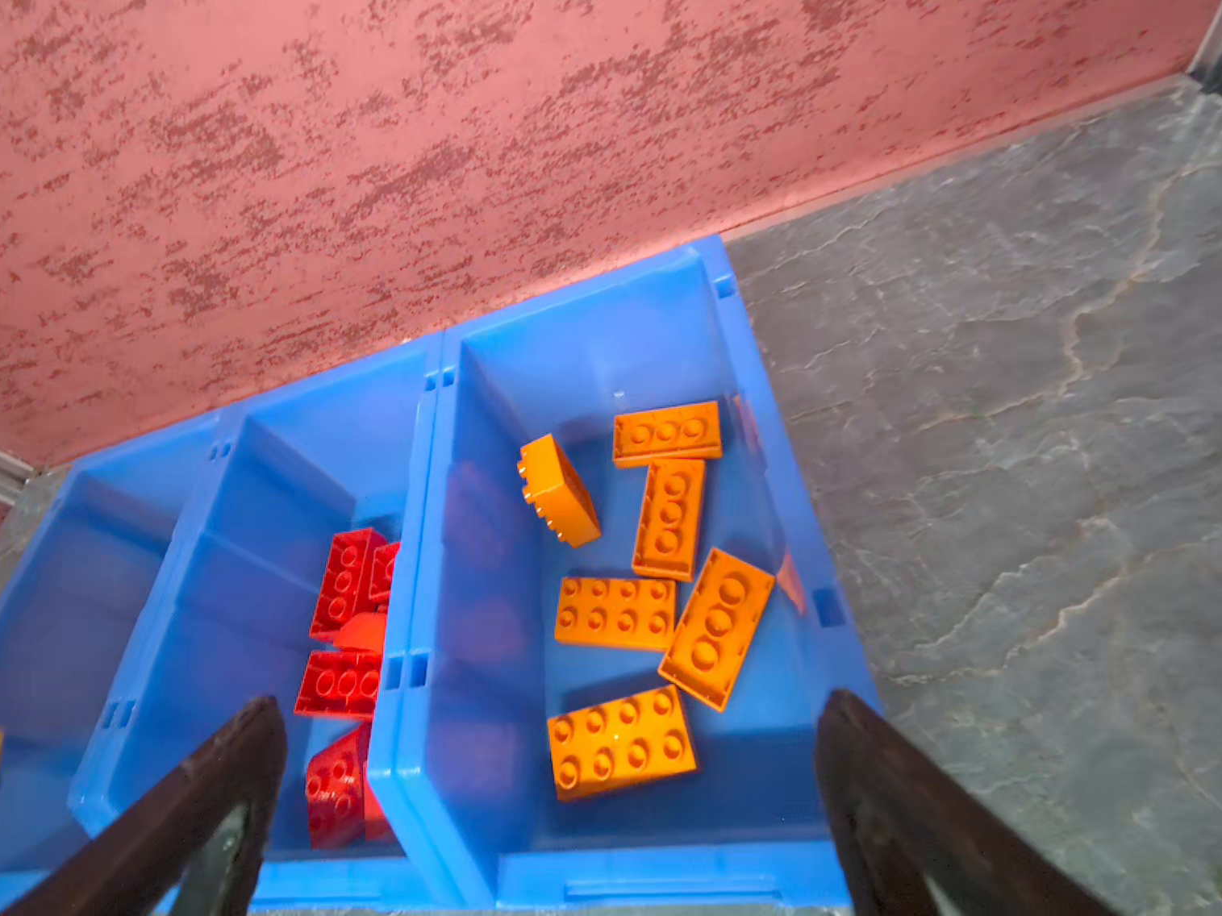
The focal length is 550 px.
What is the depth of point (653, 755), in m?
0.24
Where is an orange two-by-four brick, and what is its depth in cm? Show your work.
Position in the image: (619, 743)
Edge pixels: (552, 760), (686, 726)
Size in the image = sqrt((686 - 552)^2 + (760 - 726)^2) = 138 px
Real size ≈ 6.4 cm
Depth = focal length * real size / size in the image = 550 * 6.4 / 138 = 25.5 cm
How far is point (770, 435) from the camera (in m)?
0.20
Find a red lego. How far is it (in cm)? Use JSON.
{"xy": [339, 685], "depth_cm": 31.4}
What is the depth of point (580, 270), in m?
0.48
